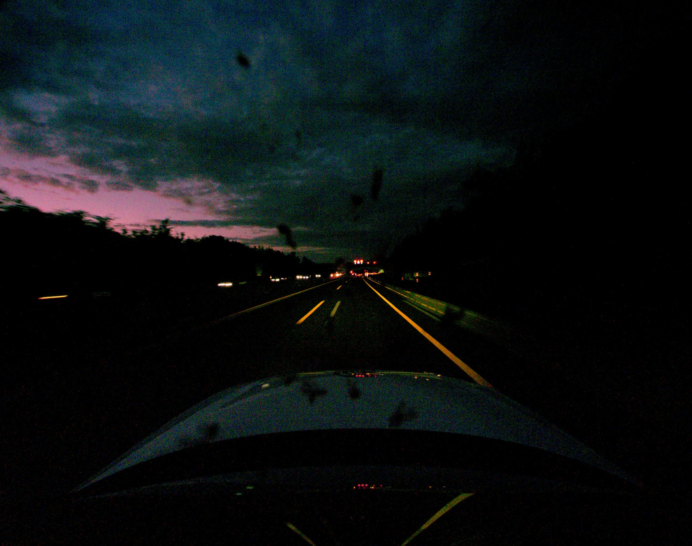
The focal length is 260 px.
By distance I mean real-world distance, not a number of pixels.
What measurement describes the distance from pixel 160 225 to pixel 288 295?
61.4 m

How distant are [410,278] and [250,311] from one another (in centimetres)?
2906

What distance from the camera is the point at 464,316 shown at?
6.81 meters

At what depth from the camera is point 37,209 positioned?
4062 centimetres

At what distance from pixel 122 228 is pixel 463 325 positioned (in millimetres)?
65947

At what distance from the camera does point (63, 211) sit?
43.1 meters

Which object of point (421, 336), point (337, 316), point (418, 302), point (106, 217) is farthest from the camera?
point (106, 217)

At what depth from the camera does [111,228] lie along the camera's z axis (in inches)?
1681

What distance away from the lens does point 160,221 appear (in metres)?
62.7

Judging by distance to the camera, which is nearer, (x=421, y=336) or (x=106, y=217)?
(x=421, y=336)

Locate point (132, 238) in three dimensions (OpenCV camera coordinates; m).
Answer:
(-42.27, -6.35, 50.21)

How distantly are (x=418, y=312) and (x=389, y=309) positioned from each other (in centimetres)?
137

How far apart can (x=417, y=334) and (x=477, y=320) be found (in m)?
1.43

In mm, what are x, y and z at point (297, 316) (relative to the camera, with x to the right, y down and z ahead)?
(-1908, 1583, 9325)

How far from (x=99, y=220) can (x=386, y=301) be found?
180 ft

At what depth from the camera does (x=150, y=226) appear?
59220 millimetres

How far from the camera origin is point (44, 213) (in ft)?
131

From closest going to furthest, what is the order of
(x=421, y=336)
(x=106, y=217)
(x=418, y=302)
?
(x=421, y=336), (x=418, y=302), (x=106, y=217)

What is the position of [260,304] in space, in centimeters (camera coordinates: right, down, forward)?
(-459, 164, 1314)

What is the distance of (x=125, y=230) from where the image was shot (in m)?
51.1

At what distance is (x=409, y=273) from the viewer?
36868 millimetres

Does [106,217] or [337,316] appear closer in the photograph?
[337,316]
